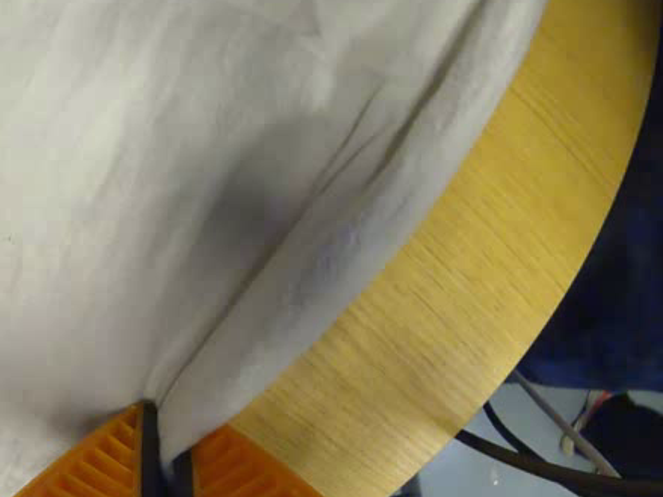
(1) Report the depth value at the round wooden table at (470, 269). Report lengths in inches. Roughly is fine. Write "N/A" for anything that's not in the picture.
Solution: 6 inches
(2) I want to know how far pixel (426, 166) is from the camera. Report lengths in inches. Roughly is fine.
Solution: 6 inches
